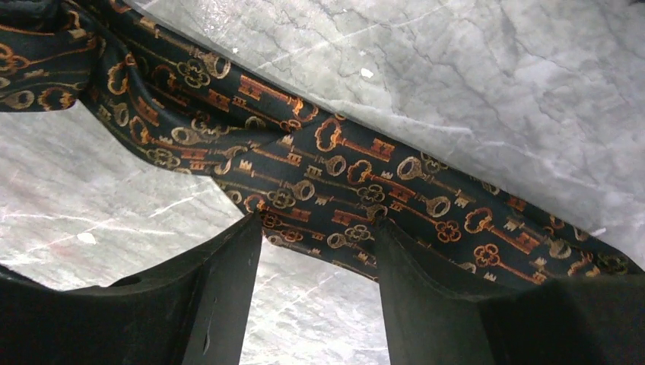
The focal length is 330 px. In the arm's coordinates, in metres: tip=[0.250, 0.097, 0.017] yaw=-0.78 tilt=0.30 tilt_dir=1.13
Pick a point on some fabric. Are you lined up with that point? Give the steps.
Fabric: pixel (303, 166)
Spot straight below the gripper: (316, 219)
Gap right in the picture ≈ -0.005 m
Gap up in the picture ≈ 0.029 m
Picture right, in the arm's axes = (cos(yaw), sin(yaw)) = (cos(-0.78), sin(-0.78)) = (0.711, -0.703)
Picture up, in the arm's axes = (-sin(yaw), cos(yaw)) = (0.703, 0.711)
Move = gap right × picture right + gap up × picture up = -0.005 × (0.711, -0.703) + 0.029 × (0.703, 0.711) = (0.017, 0.024) m
Target = tip + move = (0.250, 0.097) + (0.017, 0.024) = (0.267, 0.121) m
Length of the move = √(0.017² + 0.024²) = 0.029 m
Lined up (within 0.02 m)? 0.029 ≥ 0.02, so no
